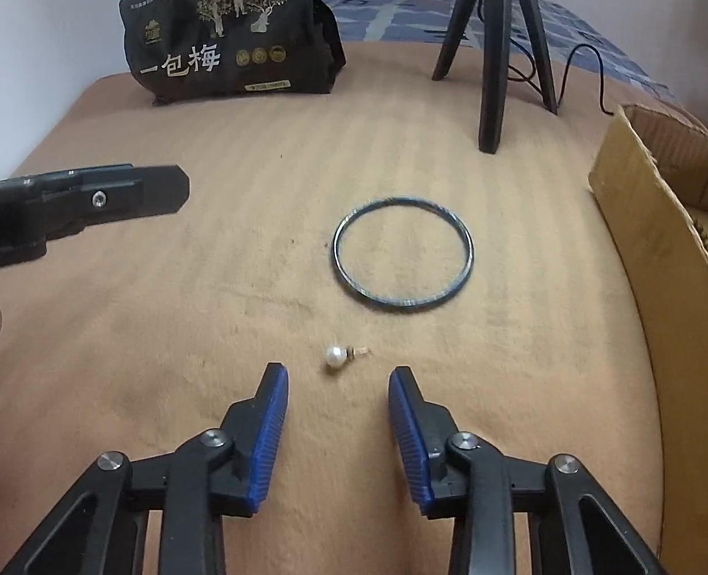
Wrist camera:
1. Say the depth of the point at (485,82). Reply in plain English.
206 mm.
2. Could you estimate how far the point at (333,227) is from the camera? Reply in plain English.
About 183 mm from the camera.
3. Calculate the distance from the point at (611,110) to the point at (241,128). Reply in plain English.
Approximately 371 mm.
